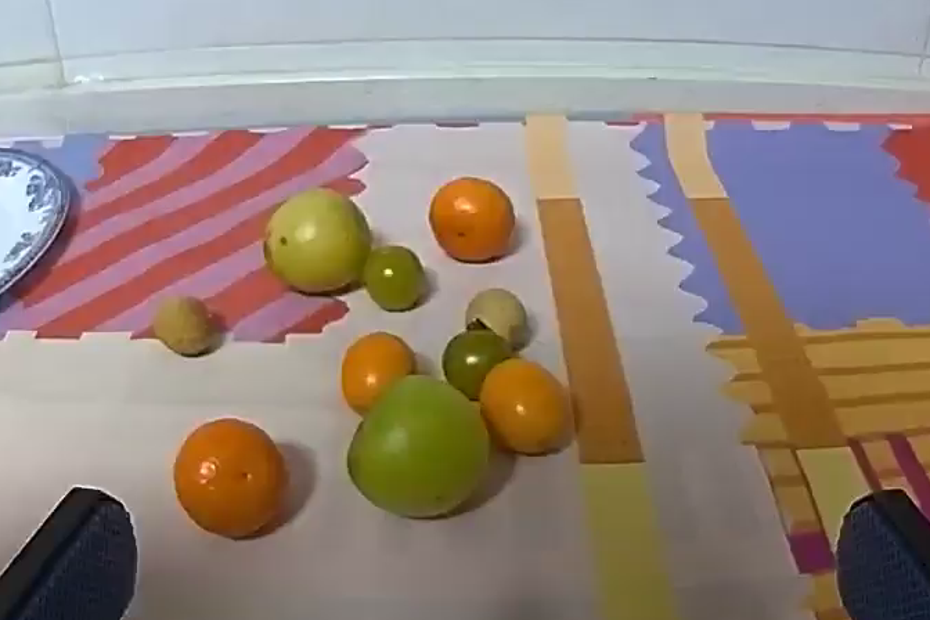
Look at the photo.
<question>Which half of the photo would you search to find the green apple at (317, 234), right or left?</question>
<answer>left</answer>
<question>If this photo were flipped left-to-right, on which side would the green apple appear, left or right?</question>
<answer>right</answer>
